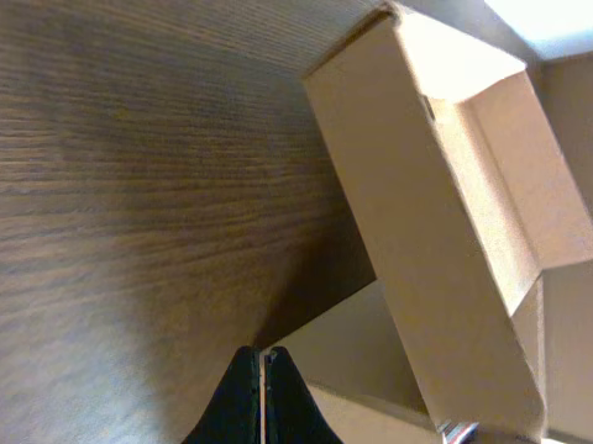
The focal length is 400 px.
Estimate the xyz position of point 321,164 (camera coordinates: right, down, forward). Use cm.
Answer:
(1.5, -3.6, 25.5)

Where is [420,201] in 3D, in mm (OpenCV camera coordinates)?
(39, -6, 131)

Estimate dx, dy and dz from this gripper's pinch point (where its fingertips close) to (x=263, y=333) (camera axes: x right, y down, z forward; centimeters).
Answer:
(-1.0, 2.7, 12.2)

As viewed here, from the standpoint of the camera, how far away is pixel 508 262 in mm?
256

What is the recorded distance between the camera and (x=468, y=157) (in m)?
0.263

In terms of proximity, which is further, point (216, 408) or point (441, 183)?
point (441, 183)

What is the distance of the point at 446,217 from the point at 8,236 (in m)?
0.140

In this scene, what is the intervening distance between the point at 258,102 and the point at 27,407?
166 mm

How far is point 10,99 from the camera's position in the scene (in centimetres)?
12.3

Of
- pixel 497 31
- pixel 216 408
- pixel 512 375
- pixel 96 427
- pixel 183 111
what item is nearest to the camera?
pixel 216 408

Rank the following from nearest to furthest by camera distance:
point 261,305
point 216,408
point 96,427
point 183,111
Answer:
point 216,408
point 96,427
point 183,111
point 261,305

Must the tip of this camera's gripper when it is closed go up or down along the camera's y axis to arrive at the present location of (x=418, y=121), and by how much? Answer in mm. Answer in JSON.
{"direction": "up", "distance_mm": 65}

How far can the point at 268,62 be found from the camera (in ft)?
0.710

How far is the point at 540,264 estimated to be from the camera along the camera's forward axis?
0.947 ft

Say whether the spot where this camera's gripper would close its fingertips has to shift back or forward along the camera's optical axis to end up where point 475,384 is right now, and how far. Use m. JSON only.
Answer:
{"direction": "forward", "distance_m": 0.032}

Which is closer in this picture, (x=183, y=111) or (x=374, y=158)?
(x=374, y=158)

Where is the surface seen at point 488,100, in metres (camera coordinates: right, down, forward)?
(0.130, -0.083, 0.281)

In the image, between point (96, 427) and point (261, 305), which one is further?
point (261, 305)

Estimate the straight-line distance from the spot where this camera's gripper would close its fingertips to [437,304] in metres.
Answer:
0.064

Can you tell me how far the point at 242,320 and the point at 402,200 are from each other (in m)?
0.110

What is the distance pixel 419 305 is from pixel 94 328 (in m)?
0.117

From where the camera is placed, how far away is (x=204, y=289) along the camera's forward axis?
0.185 m

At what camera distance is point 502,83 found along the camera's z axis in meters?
0.276

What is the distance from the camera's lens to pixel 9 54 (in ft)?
0.402

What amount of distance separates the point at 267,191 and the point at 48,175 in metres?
0.110

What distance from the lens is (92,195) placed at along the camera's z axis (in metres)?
0.144

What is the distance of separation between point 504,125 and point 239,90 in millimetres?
188
